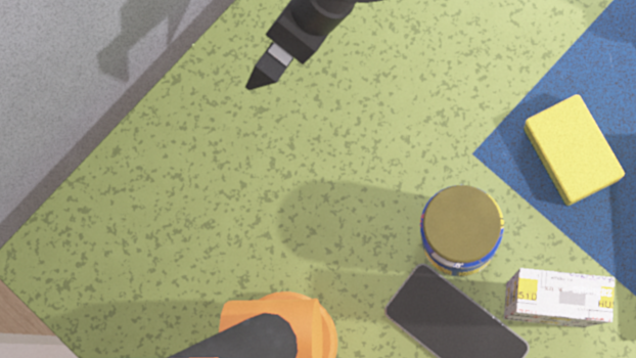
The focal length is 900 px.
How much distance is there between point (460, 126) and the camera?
106.1 centimetres

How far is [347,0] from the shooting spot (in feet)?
2.610

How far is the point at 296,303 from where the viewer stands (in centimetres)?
92.5

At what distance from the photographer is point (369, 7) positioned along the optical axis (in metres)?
1.105

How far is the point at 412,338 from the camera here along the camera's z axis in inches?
39.98

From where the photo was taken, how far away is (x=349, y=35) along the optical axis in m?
1.101

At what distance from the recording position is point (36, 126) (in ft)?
3.427

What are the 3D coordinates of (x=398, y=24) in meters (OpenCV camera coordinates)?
(0.098, -0.190, 1.096)

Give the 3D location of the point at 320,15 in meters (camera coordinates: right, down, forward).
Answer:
(0.002, -0.152, 0.839)

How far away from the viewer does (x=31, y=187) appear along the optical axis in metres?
1.137

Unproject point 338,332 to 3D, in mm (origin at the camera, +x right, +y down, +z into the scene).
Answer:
(24, 175, 1034)

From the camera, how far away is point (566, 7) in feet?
3.516
